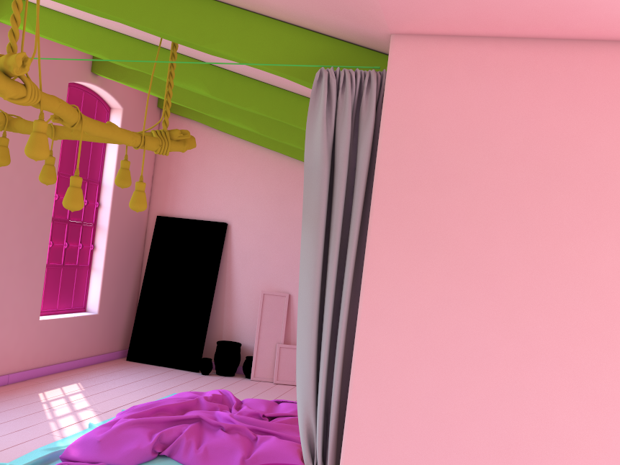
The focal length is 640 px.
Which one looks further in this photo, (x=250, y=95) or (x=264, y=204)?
(x=264, y=204)

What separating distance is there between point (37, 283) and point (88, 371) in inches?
58.7

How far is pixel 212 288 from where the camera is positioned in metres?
9.36

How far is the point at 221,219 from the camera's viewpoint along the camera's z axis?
9649 mm

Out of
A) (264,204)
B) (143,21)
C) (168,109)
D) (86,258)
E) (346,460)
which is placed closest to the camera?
(346,460)

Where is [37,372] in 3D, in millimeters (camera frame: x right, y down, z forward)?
(-3296, 1693, 7711)

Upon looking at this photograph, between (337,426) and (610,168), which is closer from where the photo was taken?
(610,168)

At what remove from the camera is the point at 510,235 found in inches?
111

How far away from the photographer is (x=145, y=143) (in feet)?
12.2

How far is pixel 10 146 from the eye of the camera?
6.97 metres

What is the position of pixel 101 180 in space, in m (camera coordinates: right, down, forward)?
(-2.92, -0.73, 9.00)

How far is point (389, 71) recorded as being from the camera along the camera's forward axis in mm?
2998

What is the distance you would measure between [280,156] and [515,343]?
23.0 feet

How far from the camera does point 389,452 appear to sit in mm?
2878

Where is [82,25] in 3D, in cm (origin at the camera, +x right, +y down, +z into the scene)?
(-216, -196, 616)

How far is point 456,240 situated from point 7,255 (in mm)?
5809

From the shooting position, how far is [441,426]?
9.29ft

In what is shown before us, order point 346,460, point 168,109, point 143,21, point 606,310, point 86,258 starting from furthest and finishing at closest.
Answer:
point 86,258 > point 168,109 > point 143,21 > point 346,460 > point 606,310

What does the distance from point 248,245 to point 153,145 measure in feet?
18.9

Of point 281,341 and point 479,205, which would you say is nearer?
point 479,205

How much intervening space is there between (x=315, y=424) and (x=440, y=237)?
1090 millimetres

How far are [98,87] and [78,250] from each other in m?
2.17

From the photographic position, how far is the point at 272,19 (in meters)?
3.52
